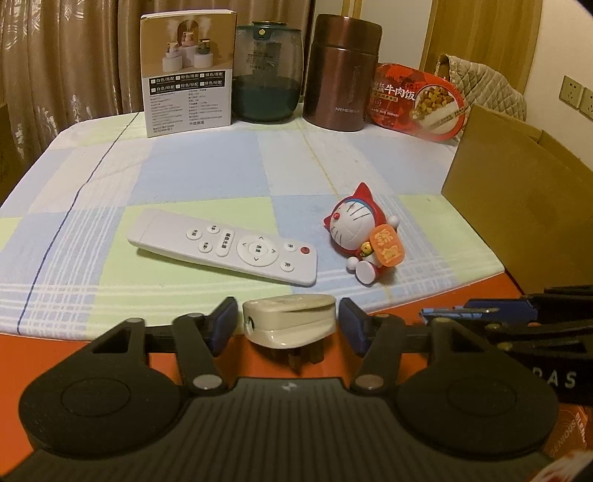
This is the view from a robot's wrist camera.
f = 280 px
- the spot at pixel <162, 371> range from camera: 5.3 in
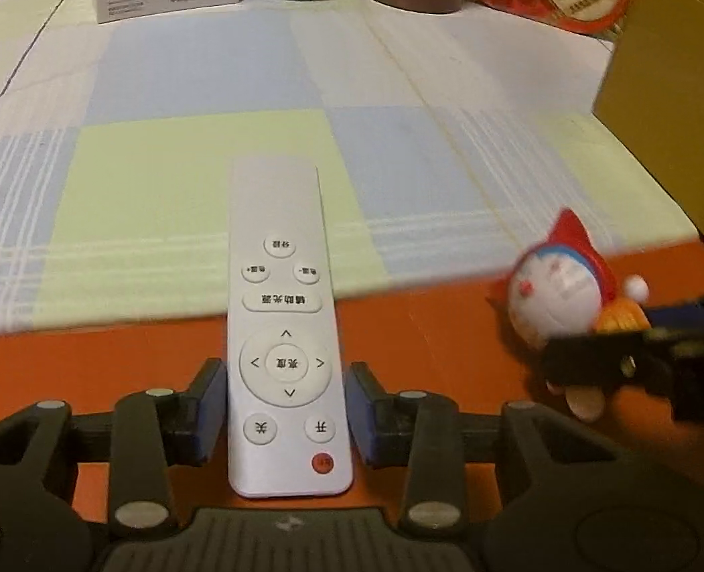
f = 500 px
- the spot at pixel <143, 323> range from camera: 7.2 in
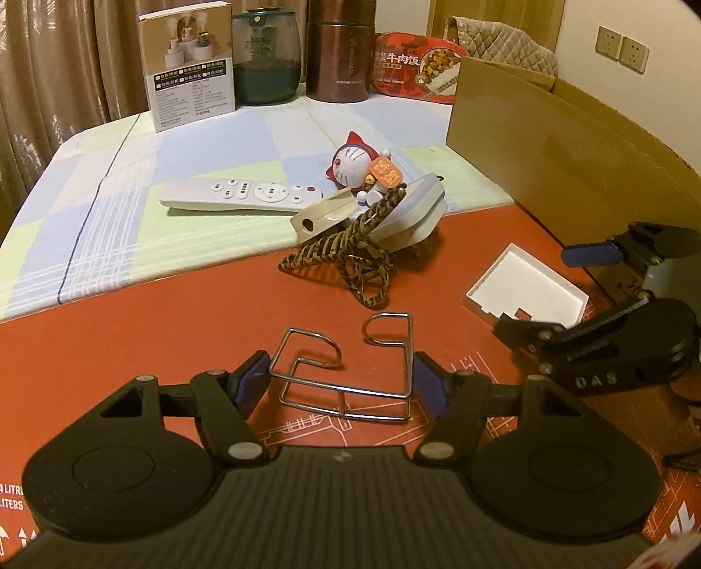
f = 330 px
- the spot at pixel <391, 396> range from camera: 6.7 in
